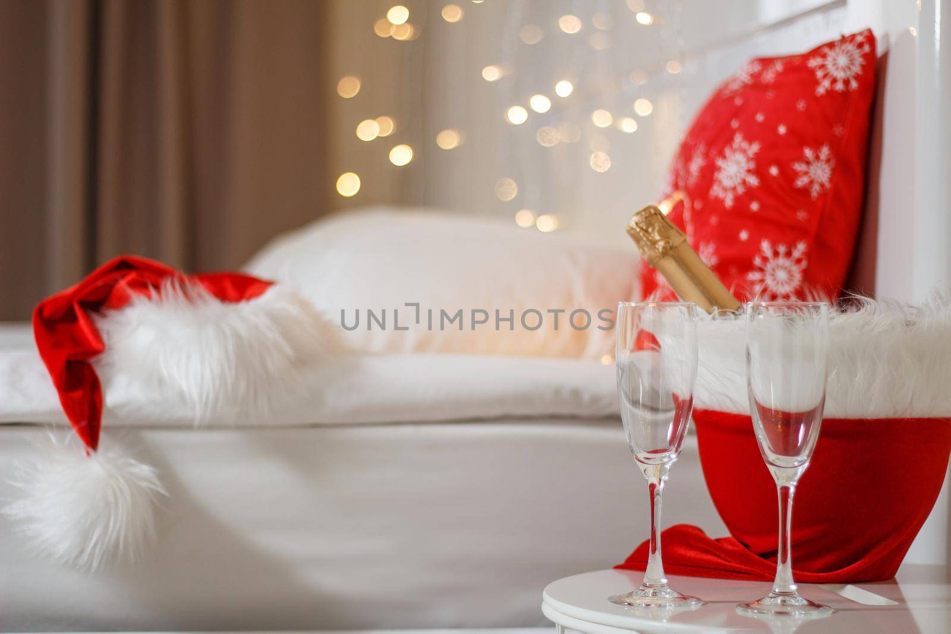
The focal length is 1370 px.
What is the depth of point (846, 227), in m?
1.454
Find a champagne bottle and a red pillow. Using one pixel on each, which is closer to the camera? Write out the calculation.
Champagne bottle: at (677, 259), depth ≈ 115.9 cm
Red pillow: at (778, 173), depth ≈ 147.7 cm
Depths: 115.9 < 147.7
Closer to the camera: champagne bottle
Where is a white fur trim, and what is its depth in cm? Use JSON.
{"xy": [212, 348], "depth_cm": 134.8}
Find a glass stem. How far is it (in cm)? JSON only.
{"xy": [655, 526], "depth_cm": 103.6}
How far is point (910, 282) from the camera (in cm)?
135.3
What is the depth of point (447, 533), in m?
1.406
